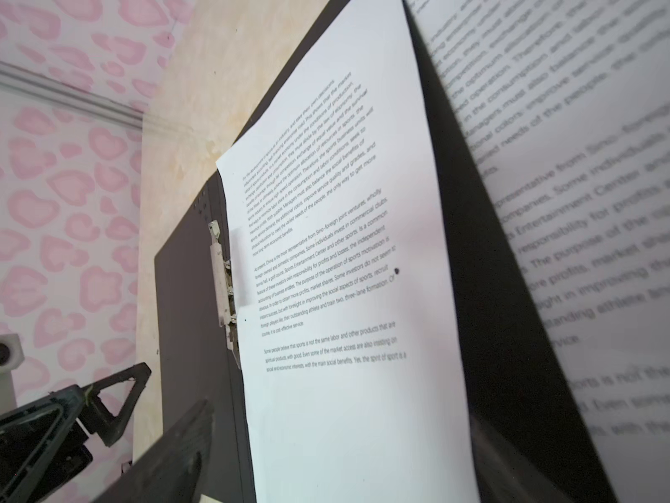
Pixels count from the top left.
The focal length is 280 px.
<question>Distance between end-effector fingertips and the page seen at 590,89? A rough figure will do.</question>
<answer>~14 centimeters</answer>
